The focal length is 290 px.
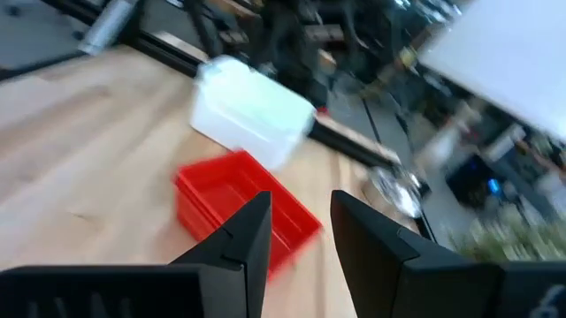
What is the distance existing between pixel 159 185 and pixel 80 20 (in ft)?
1.52

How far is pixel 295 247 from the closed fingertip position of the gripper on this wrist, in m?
0.25

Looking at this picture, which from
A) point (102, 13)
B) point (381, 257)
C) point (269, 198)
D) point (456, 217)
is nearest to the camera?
point (381, 257)

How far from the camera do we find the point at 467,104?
19.39 inches

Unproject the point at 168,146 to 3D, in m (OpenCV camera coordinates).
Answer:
(-0.168, -0.018, 0.430)

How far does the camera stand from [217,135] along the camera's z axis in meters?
0.49

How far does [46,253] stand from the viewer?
251 millimetres

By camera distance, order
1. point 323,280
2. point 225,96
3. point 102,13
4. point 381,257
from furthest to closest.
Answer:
point 102,13 → point 225,96 → point 323,280 → point 381,257

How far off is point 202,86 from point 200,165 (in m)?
0.18

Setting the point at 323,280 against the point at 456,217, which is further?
the point at 456,217

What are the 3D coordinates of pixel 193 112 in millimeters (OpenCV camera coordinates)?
(-148, -77, 486)

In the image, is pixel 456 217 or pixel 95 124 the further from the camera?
pixel 456 217

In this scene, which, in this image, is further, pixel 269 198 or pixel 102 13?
pixel 102 13

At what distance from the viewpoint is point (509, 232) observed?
0.29 meters

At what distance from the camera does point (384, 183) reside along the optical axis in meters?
0.60

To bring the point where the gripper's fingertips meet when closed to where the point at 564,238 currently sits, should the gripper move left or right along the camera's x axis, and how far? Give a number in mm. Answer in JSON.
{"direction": "right", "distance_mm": 251}

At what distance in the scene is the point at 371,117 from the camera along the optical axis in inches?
145.13

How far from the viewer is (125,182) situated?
0.35 meters

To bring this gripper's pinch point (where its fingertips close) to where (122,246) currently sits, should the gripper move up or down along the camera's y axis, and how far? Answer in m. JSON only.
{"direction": "down", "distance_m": 0.070}

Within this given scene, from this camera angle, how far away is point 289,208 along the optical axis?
1.183ft

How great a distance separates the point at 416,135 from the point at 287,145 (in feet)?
12.29

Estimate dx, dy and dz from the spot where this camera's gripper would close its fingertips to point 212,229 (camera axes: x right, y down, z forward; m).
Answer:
(-0.081, 0.055, 0.188)

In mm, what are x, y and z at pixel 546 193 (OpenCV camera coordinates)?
(2576, 348, 2762)

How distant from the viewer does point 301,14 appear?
340mm

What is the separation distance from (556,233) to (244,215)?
33.0 centimetres

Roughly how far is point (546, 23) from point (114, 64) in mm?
679

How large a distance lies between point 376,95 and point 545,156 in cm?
199.2
